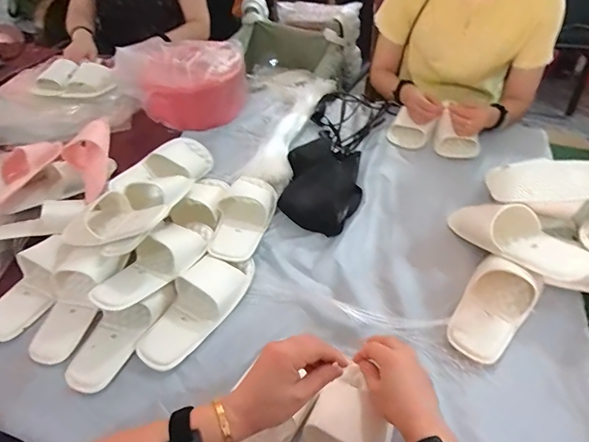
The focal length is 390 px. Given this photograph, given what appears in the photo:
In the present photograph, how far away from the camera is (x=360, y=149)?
901 millimetres

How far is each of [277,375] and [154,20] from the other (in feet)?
4.562

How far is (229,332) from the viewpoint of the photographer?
60.5 centimetres

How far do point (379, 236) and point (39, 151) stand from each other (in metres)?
0.732

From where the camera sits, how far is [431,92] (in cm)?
107.3

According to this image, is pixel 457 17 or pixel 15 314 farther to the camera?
pixel 457 17

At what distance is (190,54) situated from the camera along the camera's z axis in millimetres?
1047

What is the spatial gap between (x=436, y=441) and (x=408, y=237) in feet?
1.324

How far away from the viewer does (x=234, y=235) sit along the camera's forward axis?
706mm

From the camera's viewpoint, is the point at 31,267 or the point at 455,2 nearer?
the point at 31,267

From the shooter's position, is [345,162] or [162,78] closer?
[345,162]

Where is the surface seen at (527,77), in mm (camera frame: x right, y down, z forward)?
(588, -363, 990)

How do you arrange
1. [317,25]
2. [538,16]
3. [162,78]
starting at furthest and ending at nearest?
1. [317,25]
2. [162,78]
3. [538,16]

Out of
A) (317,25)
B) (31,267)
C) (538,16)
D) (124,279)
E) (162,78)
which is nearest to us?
(124,279)

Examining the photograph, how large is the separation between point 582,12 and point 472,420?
6.762 feet

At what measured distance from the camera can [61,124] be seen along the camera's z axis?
1.043m

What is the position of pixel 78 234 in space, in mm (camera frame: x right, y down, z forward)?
(-370, 24, 673)

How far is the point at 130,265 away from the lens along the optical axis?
65.0 centimetres

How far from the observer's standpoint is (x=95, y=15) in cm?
137.4

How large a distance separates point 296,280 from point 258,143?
450 millimetres

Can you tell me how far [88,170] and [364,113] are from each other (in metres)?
0.655

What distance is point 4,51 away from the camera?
1397 millimetres

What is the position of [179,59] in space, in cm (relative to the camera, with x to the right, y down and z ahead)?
(-30.7, -43.2, 104.7)
